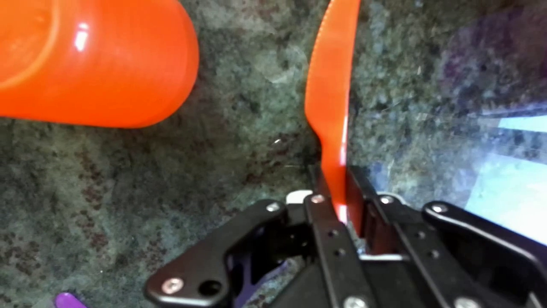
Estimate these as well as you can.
In camera coordinates, the orange knife near 330,86 has a depth of 15 cm.
Pixel 203,60 appears at a camera distance of 16 cm.
The camera sees pixel 396,164 at a depth of 17 cm.
